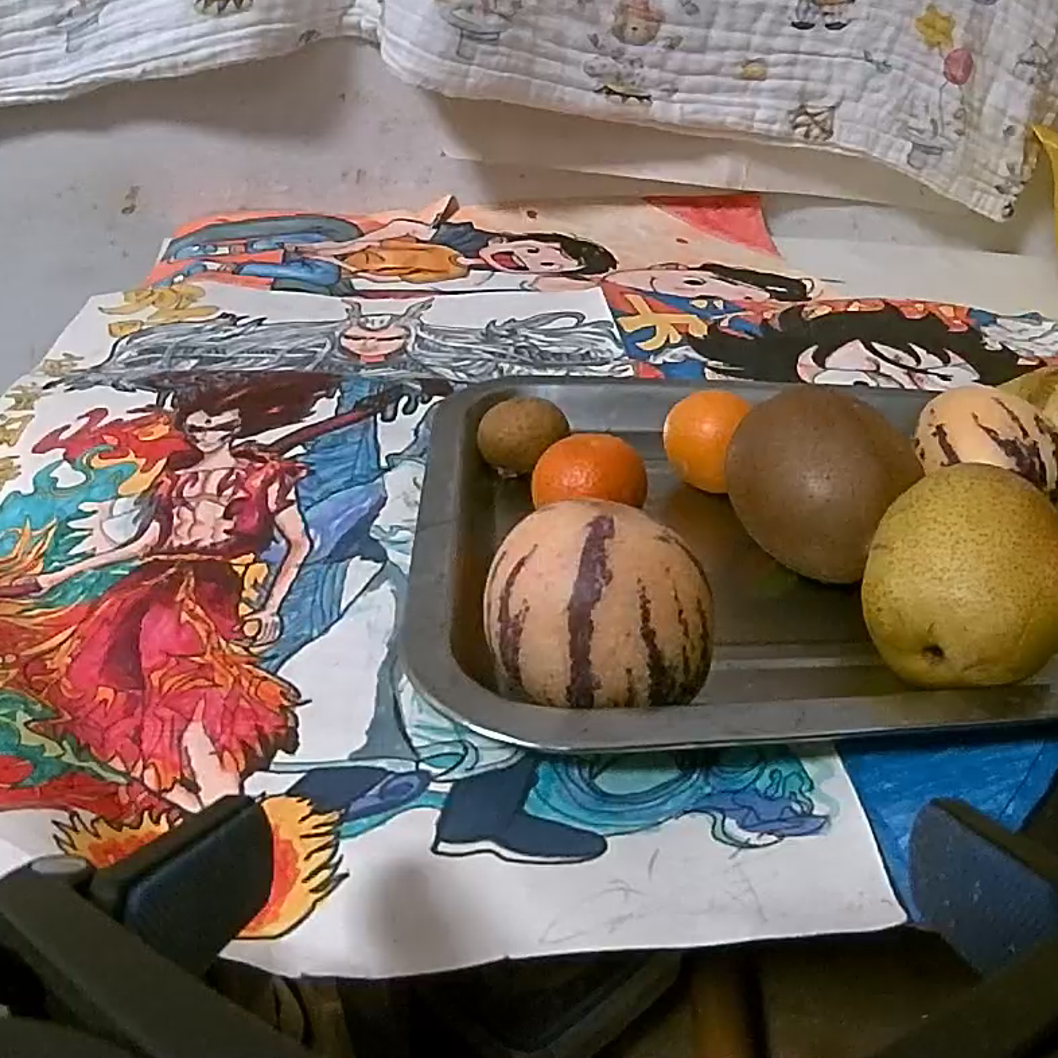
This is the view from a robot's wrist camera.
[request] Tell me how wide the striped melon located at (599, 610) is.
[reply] around 4.9 centimetres
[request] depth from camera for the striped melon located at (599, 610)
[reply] around 20.3 centimetres
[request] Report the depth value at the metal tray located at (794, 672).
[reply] around 24.4 centimetres
